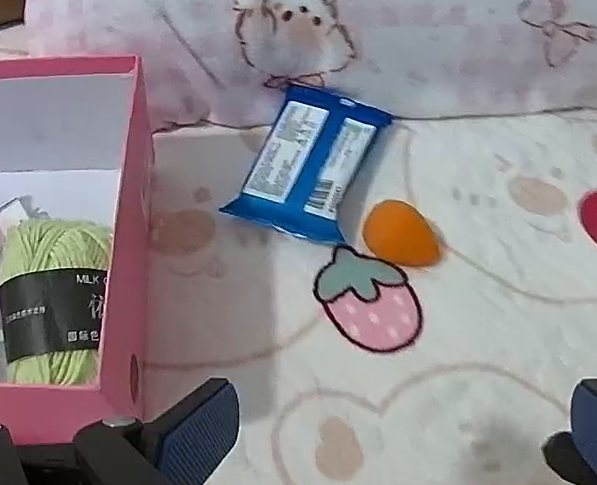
Question: Between the pink box at 125,195 and the orange egg-shaped sponge at 403,233, what's the distance? Round it.
Answer: The segment joining the pink box at 125,195 and the orange egg-shaped sponge at 403,233 has a length of 18cm.

Question: I want the one farther from the camera, the green yarn ball at 52,295 or the blue snack packet at 310,159.
Answer: Given the green yarn ball at 52,295 and the blue snack packet at 310,159, the farther one from the lens is the blue snack packet.

Question: Which is more close to camera, the pink box at 125,195 or pixel 100,15?
Answer: Between pixel 100,15 and the pink box at 125,195, the nearer to the camera turns out to be the pink box at 125,195.

Question: The orange egg-shaped sponge at 403,233 — depth? Round it.
Answer: Relative to the camera, the orange egg-shaped sponge at 403,233 sits at a depth of 39cm.

Question: Estimate depth: pixel 30,421. Round it.
Answer: From where the picture was taken, pixel 30,421 is about 28cm away.

Question: Find the depth of pixel 430,48. Round it.
Answer: Relative to the camera, pixel 430,48 sits at a depth of 45cm.

